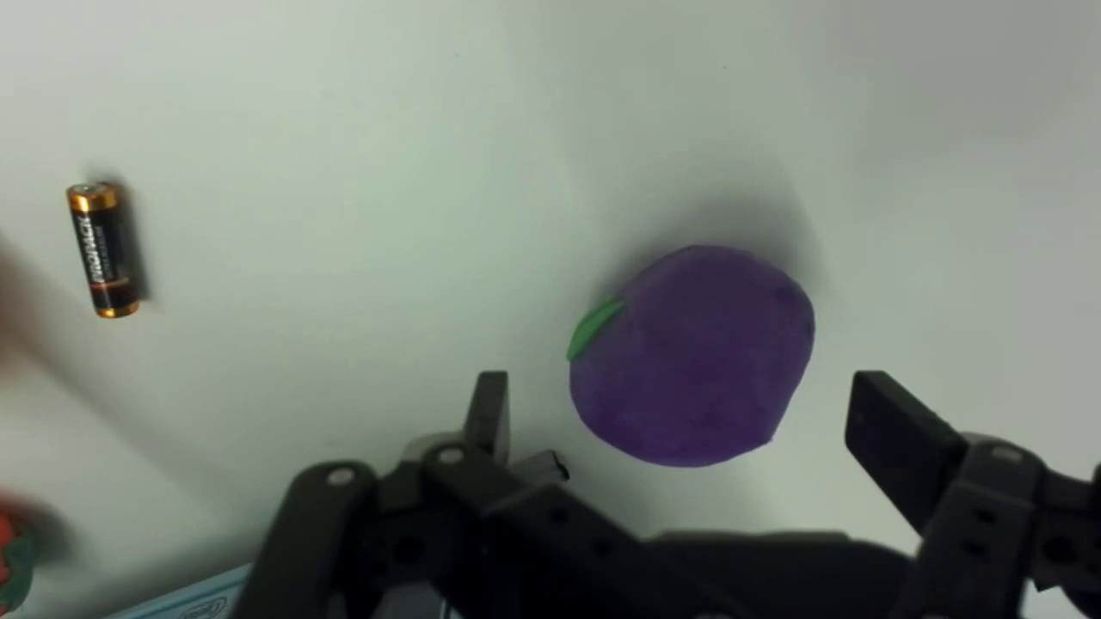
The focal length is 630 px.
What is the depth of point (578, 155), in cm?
22.1
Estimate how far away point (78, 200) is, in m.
0.21
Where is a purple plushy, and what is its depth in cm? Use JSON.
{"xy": [685, 370], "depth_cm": 19.6}
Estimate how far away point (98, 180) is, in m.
0.22
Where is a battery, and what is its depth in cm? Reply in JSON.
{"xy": [93, 196], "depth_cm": 21.3}
